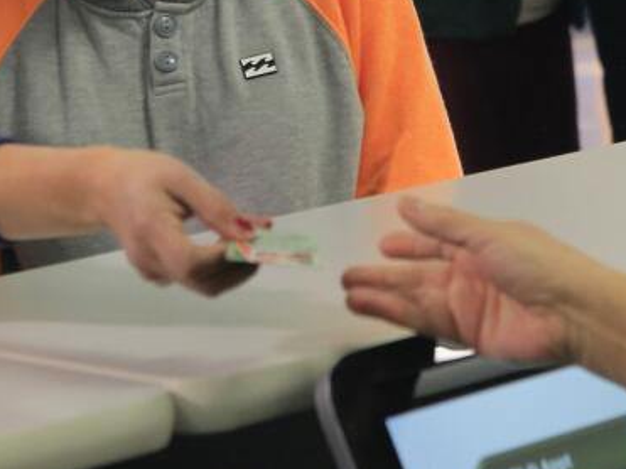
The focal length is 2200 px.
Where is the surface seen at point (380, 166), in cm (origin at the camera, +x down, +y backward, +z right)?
(-7, -227, 7)

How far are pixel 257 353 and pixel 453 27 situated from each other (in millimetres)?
2948

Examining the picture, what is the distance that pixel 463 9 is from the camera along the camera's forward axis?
4.22 m

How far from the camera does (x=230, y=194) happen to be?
2.19m

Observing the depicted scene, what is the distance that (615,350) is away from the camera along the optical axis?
1.24 metres

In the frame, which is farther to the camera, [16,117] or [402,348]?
[16,117]

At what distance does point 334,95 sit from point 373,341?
93 centimetres

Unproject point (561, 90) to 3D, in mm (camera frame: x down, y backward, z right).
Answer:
(-288, -4376, 494)

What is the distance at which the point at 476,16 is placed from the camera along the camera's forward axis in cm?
422

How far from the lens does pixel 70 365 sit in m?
1.37

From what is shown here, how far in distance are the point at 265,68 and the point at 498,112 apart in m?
2.13

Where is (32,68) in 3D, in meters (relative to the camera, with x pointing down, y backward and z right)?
(-0.16, -2.17, -0.27)

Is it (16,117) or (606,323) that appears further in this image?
(16,117)

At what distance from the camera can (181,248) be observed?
1408 mm

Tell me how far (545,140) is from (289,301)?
290 centimetres

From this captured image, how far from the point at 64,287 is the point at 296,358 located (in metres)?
0.37

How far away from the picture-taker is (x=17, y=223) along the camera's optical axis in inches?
59.4

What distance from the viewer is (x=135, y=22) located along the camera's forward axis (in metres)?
2.20

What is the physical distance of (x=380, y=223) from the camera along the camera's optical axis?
1726 millimetres

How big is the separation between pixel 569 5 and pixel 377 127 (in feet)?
7.26
